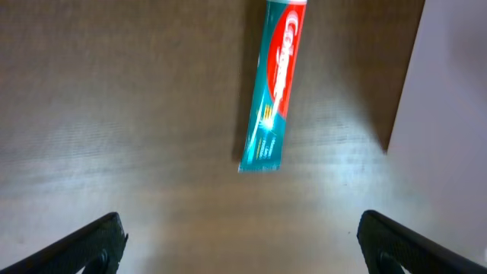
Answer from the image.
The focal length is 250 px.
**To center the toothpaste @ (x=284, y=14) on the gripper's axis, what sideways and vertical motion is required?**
right: 0.022 meters, up: 0.074 meters

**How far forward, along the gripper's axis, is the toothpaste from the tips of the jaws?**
0.072 meters

